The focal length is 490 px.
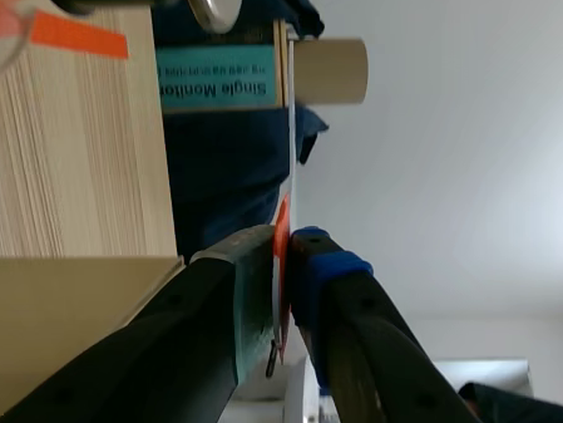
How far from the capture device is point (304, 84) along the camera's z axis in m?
0.595

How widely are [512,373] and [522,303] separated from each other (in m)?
0.435

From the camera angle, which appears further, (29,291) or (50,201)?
(50,201)

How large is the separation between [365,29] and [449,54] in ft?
0.657

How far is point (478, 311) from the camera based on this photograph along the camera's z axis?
238.2 centimetres

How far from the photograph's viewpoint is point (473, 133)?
1278mm

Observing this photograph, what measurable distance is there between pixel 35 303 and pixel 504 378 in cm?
273.1

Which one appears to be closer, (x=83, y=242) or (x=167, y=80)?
(x=83, y=242)

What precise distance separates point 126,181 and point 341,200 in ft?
4.096

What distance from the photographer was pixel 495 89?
1138 millimetres

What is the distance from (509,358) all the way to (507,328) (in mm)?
155

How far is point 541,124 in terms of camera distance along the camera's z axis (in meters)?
1.222

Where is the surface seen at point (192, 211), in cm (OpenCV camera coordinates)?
(-10.6, 0.1, 60.5)

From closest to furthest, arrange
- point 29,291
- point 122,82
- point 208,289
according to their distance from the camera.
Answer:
point 208,289
point 29,291
point 122,82

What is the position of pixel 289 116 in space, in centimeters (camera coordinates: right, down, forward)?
(1.0, -10.9, 57.0)

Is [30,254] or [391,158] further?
[391,158]

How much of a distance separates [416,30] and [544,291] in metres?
1.599

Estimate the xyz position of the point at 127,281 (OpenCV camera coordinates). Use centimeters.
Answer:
(-6.4, 2.9, 21.1)

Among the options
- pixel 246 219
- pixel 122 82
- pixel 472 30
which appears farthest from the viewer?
pixel 472 30

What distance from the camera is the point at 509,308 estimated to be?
2.299 metres

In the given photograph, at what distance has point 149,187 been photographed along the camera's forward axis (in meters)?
0.457

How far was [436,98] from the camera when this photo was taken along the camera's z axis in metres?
1.182

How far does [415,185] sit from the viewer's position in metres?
1.507
